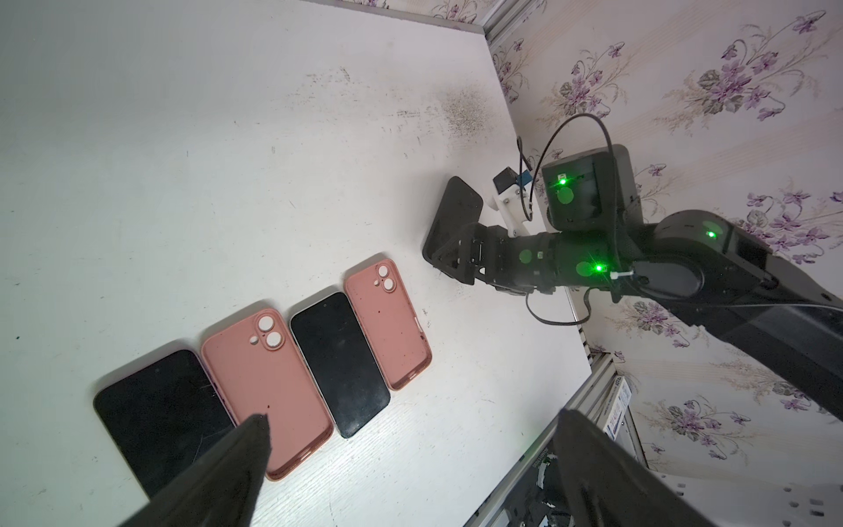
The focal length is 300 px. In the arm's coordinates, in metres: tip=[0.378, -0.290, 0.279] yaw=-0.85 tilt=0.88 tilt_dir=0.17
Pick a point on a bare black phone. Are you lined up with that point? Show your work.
Bare black phone: pixel (329, 335)
Spot straight below the gripper: (283, 366)
Gap right in the picture ≈ 0.046 m
Gap up in the picture ≈ 0.030 m
Picture right, in the arm's axes = (cos(yaw), sin(yaw)) = (cos(-0.85), sin(-0.85)) = (0.660, -0.751)
Picture up, in the arm's axes = (-sin(yaw), cos(yaw)) = (0.751, 0.660)
Move = gap right * picture right + gap up * picture up = 0.046 * (0.660, -0.751) + 0.030 * (0.751, 0.660) = (0.053, -0.015) m
New position = tip + move = (0.378, -0.290) + (0.053, -0.015) = (0.431, -0.305) m
Distance to move = sqrt(0.053^2 + (-0.015)^2) = 0.055 m
Lined up (within 0.02 m)? 0.055 >= 0.02, so no
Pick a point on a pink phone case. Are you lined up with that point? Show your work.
Pink phone case: pixel (261, 377)
Spot straight below the gripper: (283, 366)
Gap right in the picture ≈ -0.019 m
Gap up in the picture ≈ -0.009 m
Picture right, in the arm's axes = (cos(yaw), sin(yaw)) = (cos(-0.85), sin(-0.85)) = (0.660, -0.751)
Picture up, in the arm's axes = (-sin(yaw), cos(yaw)) = (0.751, 0.660)
Move = gap right * picture right + gap up * picture up = -0.019 * (0.660, -0.751) + (-0.009) * (0.751, 0.660) = (-0.019, 0.008) m
New position = tip + move = (0.378, -0.290) + (-0.019, 0.008) = (0.359, -0.282) m
Distance to move = sqrt((-0.019)^2 + 0.008^2) = 0.021 m
Lined up (within 0.02 m)? 0.021 >= 0.02, so no
